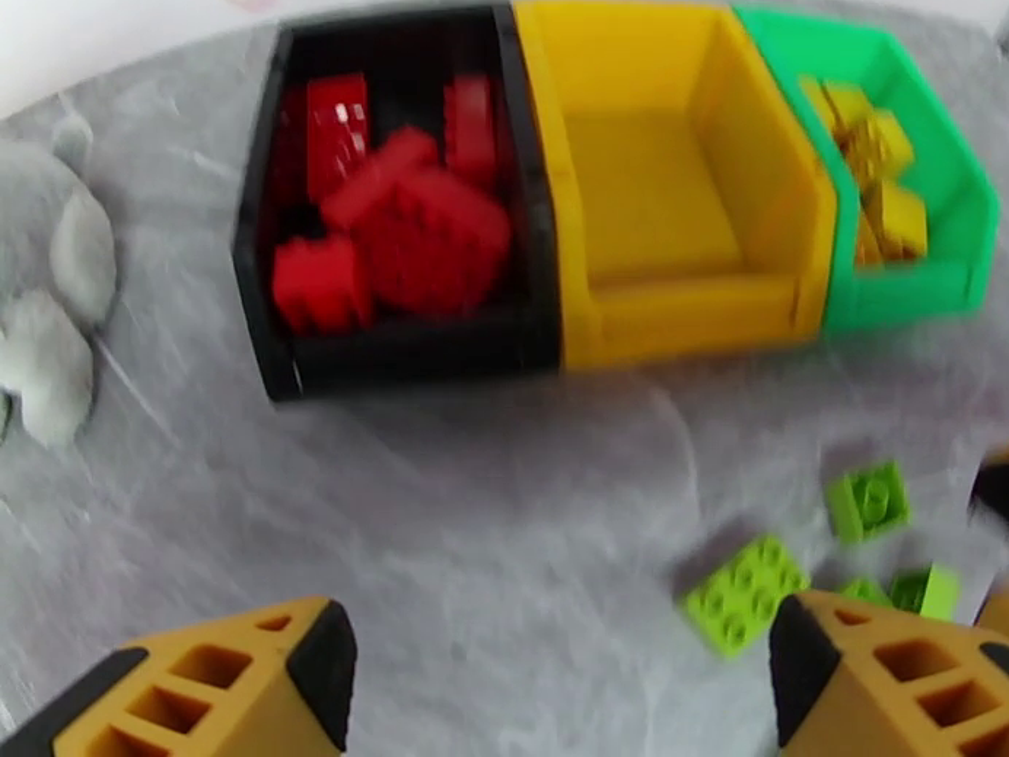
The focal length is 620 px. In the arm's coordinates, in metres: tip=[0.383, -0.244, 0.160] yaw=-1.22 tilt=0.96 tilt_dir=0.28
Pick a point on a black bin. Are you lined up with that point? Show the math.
Black bin: pixel (407, 53)
Going straight down, the gripper lands at: (527, 622)
Error right in the picture: about -0.073 m
Error up in the picture: about 0.257 m
Picture right, in the arm's axes = (cos(yaw), sin(yaw)) = (cos(-1.22), sin(-1.22)) = (0.344, -0.939)
Picture up, in the arm's axes = (-sin(yaw), cos(yaw)) = (0.939, 0.344)
Move = error right * picture right + error up * picture up = -0.073 * (0.344, -0.939) + 0.257 * (0.939, 0.344) = (0.216, 0.157) m
New position = tip + move = (0.383, -0.244) + (0.216, 0.157) = (0.599, -0.087) m
Length of the move = sqrt(0.216^2 + 0.157^2) = 0.267 m
Lined up (within 0.02 m)? 0.267 >= 0.02, so no
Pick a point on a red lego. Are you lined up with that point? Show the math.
Red lego: pixel (321, 293)
Going straight down, the gripper lands at: (527, 622)
Error right in the picture: about -0.081 m
Error up in the picture: about 0.110 m
Picture right, in the arm's axes = (cos(yaw), sin(yaw)) = (cos(-1.22), sin(-1.22)) = (0.344, -0.939)
Picture up, in the arm's axes = (-sin(yaw), cos(yaw)) = (0.939, 0.344)
Move = error right * picture right + error up * picture up = -0.081 * (0.344, -0.939) + 0.110 * (0.939, 0.344) = (0.075, 0.114) m
New position = tip + move = (0.383, -0.244) + (0.075, 0.114) = (0.458, -0.130) m
Length of the move = sqrt(0.075^2 + 0.114^2) = 0.136 m
Lined up (within 0.02 m)? 0.136 >= 0.02, so no
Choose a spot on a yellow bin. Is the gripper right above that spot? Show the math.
Yellow bin: pixel (694, 194)
Going straight down, the gripper lands at: (527, 622)
Error right in the picture: about 0.085 m
Error up in the picture: about 0.216 m
Picture right, in the arm's axes = (cos(yaw), sin(yaw)) = (cos(-1.22), sin(-1.22)) = (0.344, -0.939)
Picture up, in the arm's axes = (-sin(yaw), cos(yaw)) = (0.939, 0.344)
Move = error right * picture right + error up * picture up = 0.085 * (0.344, -0.939) + 0.216 * (0.939, 0.344) = (0.232, -0.006) m
New position = tip + move = (0.383, -0.244) + (0.232, -0.006) = (0.615, -0.250) m
Length of the move = sqrt(0.232^2 + (-0.006)^2) = 0.232 m
Lined up (within 0.02 m)? 0.232 >= 0.02, so no
